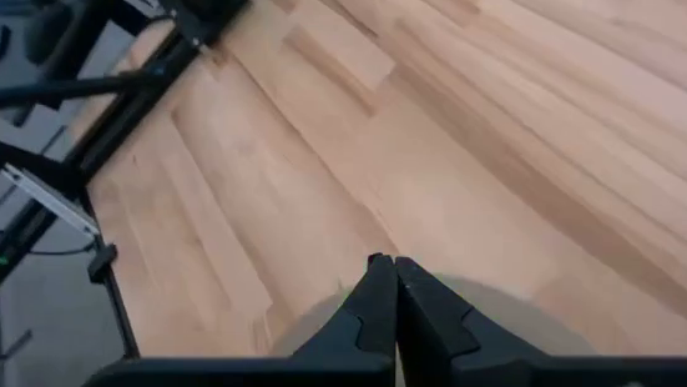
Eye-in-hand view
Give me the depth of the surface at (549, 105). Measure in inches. Approximately 14.0 in.
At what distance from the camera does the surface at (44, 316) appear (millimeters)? Approximately 2072 mm.
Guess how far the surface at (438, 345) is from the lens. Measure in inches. Roughly 2.5 in from the viewpoint.
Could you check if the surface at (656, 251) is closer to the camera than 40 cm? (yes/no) yes
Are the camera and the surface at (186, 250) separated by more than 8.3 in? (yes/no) yes
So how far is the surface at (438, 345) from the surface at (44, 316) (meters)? Around 2.593 m.
